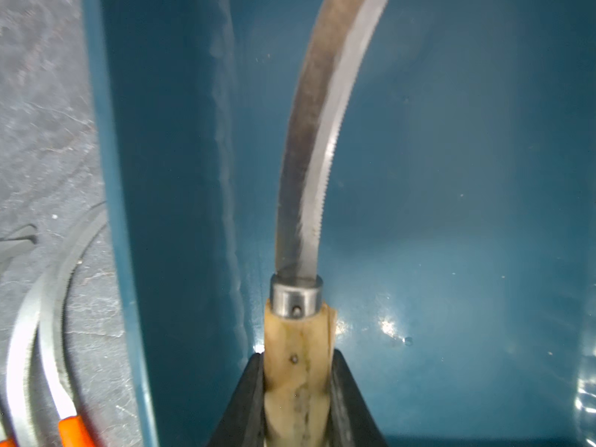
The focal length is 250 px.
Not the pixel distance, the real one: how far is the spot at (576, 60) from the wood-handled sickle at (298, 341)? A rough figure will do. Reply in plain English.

I get 186 mm.

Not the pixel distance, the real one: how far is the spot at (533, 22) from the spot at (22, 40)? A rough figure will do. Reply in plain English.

I get 301 mm.

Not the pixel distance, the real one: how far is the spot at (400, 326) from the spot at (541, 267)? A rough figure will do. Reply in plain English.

I get 83 mm.

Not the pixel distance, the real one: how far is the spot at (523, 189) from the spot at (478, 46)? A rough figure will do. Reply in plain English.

I get 75 mm.

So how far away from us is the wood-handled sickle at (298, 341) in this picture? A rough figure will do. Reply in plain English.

Its depth is about 72 mm.

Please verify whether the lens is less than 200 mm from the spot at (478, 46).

yes

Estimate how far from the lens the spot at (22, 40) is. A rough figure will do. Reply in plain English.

Approximately 160 mm.

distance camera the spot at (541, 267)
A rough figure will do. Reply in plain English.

Roughly 142 mm from the viewpoint.

